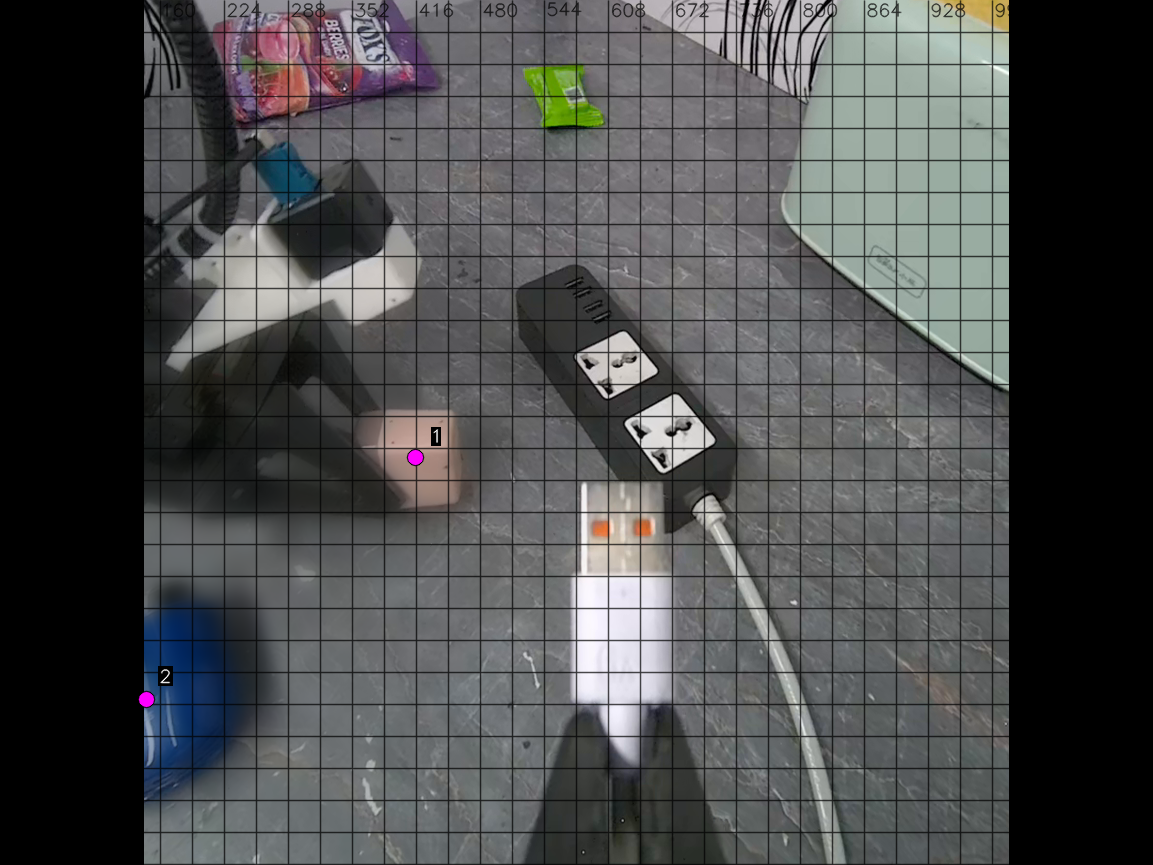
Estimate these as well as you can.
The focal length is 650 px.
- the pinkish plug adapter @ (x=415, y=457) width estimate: 39 mm
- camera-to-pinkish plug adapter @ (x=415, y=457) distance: 295 mm
